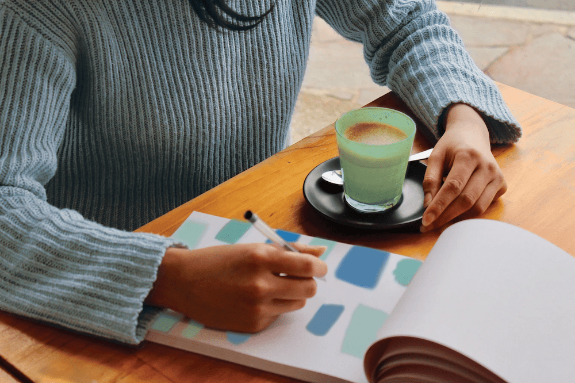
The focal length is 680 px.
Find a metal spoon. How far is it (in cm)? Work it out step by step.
Position in the image: (337, 173)
Opposite edges: (324, 179), (430, 152)
Size in pixels = √((430 − 324)² + (179 − 152)²) = 109 px
Physical size ≈ 12.2 cm
Depth = focal length × physical size / size in pixels = 680 × 12.2 / 109 = 76.1 cm
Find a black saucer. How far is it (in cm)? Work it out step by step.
Position in the image: (359, 219)
Opposite edges: (303, 194), (422, 206)
Size in pixels = √((422 − 303)² + (206 − 194)²) = 120 px
Physical size ≈ 12.6 cm
Depth = focal length × physical size / size in pixels = 680 × 12.6 / 120 = 71.4 cm
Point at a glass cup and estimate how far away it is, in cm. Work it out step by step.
Position in the image: (374, 160)
Opposite edges: (370, 212), (378, 107)
Size in pixels = √((378 − 370)² + (212 − 107)²) = 105 px
Physical size ≈ 10.8 cm
Depth = focal length × physical size / size in pixels = 680 × 10.8 / 105 = 69.9 cm
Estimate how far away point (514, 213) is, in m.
0.706
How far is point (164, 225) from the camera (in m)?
0.695
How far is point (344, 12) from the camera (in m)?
0.988
